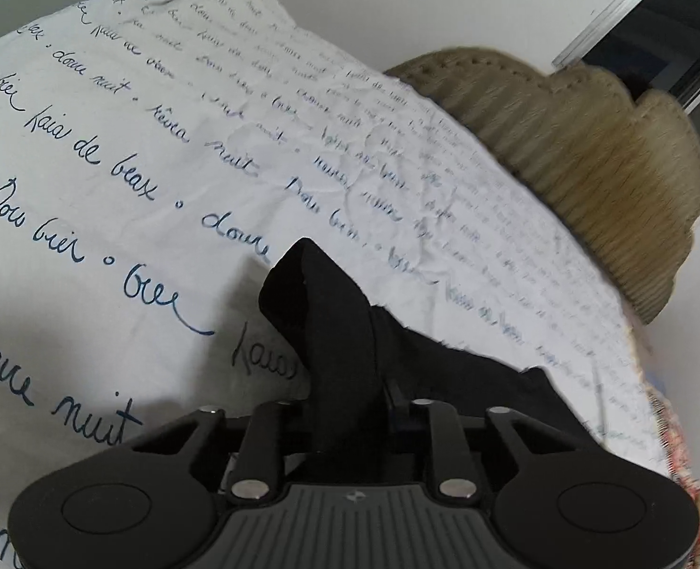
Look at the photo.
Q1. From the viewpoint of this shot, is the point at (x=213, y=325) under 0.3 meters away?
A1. Yes.

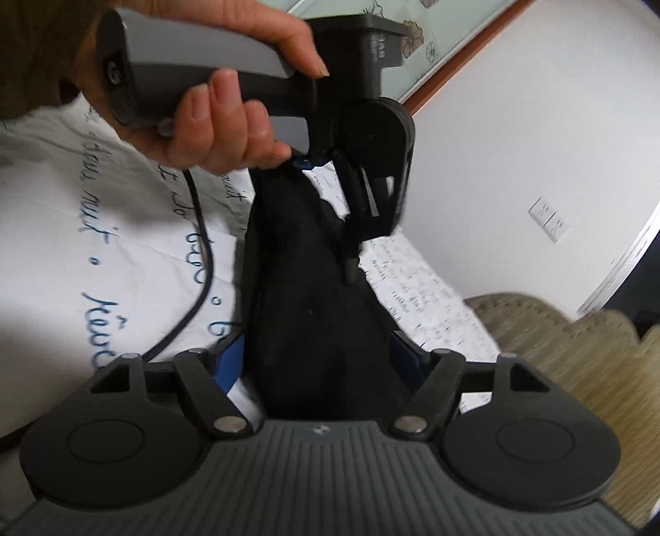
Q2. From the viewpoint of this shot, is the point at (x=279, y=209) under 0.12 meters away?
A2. No.

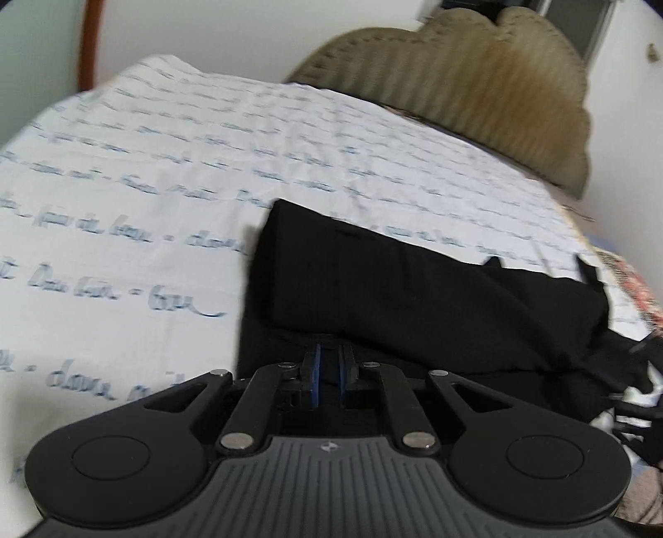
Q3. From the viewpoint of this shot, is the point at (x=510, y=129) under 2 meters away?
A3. Yes.

